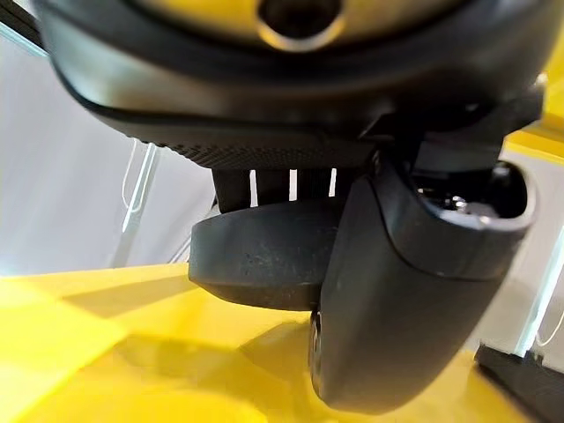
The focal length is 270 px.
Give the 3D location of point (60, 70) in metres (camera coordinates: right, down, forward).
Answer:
(-0.046, -0.030, 0.052)

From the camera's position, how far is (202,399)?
0.382 ft

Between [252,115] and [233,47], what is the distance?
0.037ft

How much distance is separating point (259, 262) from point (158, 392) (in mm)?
75

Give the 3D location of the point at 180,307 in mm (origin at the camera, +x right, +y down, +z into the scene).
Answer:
(-80, 58, 188)

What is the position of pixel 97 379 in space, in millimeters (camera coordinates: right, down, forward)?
(-84, 66, 115)

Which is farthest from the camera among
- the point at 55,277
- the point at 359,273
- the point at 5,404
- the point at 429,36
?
the point at 55,277

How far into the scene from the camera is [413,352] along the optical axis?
0.07m

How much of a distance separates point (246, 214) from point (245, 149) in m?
0.04

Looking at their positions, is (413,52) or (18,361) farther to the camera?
(18,361)

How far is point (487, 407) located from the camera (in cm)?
17.8

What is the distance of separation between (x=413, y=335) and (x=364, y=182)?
37 mm

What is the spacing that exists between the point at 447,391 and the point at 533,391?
0.07 meters

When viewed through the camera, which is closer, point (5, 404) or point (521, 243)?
point (521, 243)

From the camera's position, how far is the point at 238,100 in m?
0.05

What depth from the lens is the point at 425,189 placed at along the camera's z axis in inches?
2.30

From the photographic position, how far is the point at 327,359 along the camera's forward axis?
0.08m

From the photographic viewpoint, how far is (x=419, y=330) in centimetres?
6.1

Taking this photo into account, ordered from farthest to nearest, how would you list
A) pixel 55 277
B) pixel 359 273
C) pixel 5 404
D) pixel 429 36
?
1. pixel 55 277
2. pixel 5 404
3. pixel 359 273
4. pixel 429 36

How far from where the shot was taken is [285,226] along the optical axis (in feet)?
0.31

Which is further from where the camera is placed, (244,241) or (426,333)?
(244,241)

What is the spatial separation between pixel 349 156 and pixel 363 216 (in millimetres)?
18

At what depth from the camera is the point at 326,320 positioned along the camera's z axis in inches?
2.96
